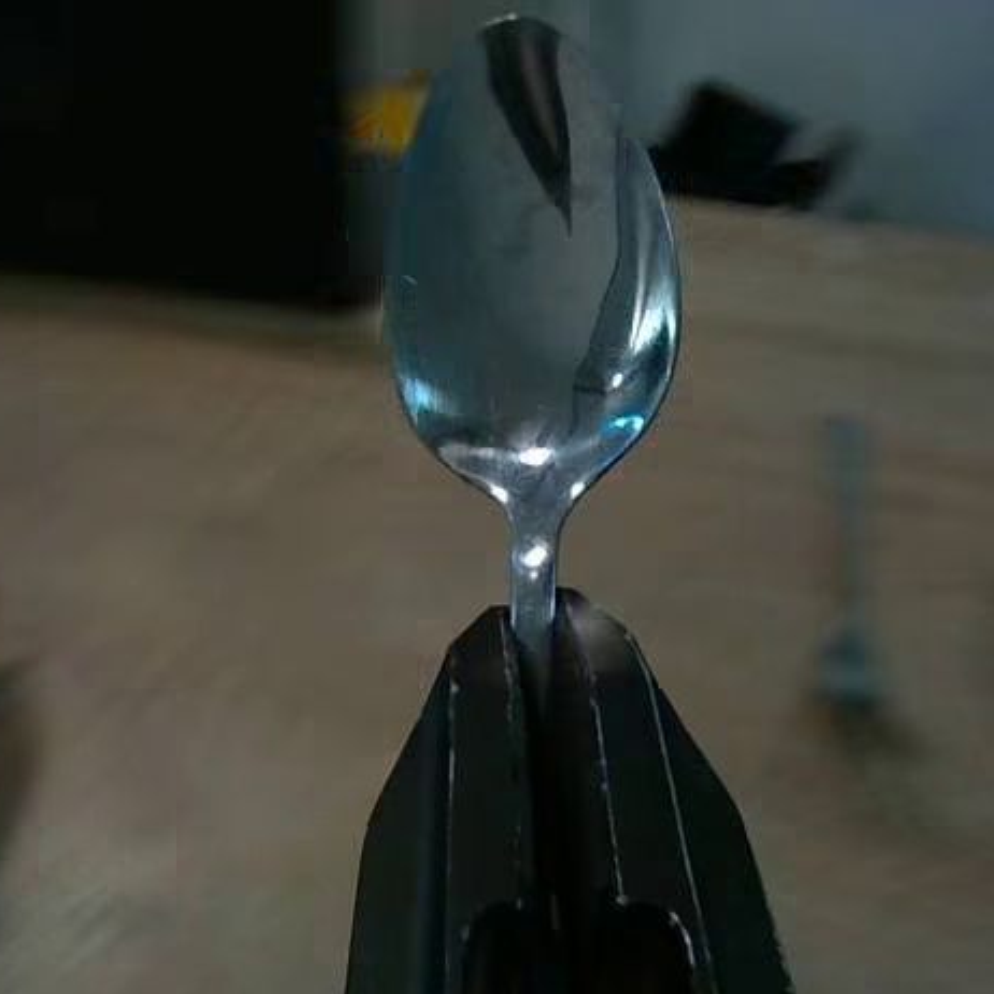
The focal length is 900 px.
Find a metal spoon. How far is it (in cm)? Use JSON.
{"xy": [530, 272], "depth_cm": 11.6}
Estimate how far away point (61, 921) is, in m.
0.211
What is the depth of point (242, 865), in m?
0.222
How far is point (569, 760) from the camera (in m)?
0.078
